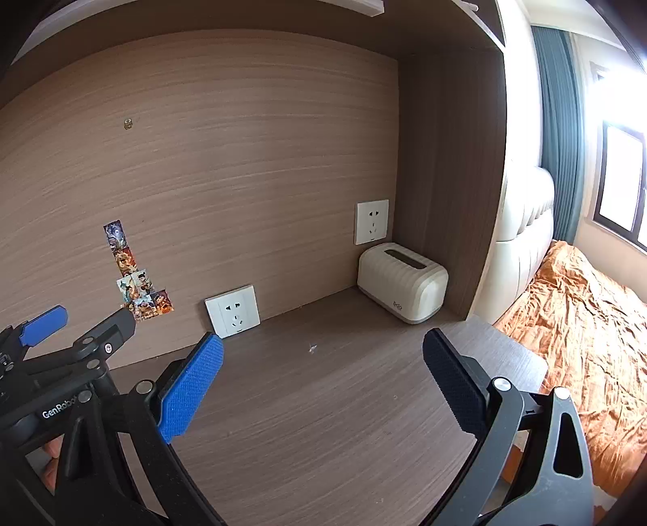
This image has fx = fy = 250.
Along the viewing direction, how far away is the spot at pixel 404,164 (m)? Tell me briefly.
About 0.451 metres from the camera.
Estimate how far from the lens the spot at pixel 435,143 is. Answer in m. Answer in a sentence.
I'd say 0.376 metres.
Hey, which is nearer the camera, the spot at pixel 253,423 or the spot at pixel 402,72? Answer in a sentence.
The nearer one is the spot at pixel 253,423.
